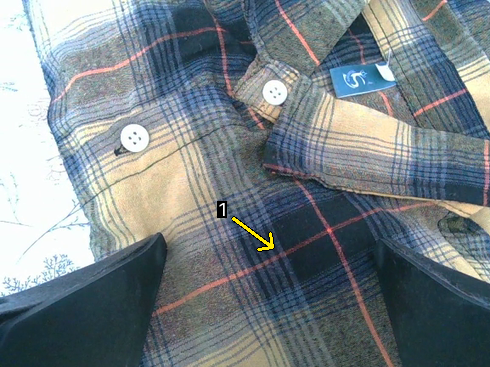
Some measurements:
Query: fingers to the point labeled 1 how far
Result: 0.7 cm
